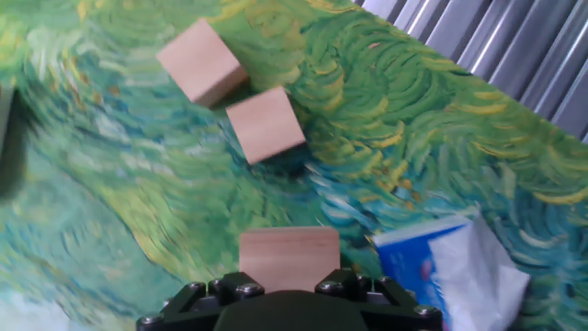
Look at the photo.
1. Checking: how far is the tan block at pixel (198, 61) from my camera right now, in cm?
Maybe 40.3 centimetres.
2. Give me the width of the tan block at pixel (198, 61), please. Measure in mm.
Probably around 61 millimetres.
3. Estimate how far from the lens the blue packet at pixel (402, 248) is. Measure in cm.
Approximately 40.5 centimetres.
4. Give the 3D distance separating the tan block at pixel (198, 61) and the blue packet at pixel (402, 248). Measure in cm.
About 26.9 centimetres, straight-line.
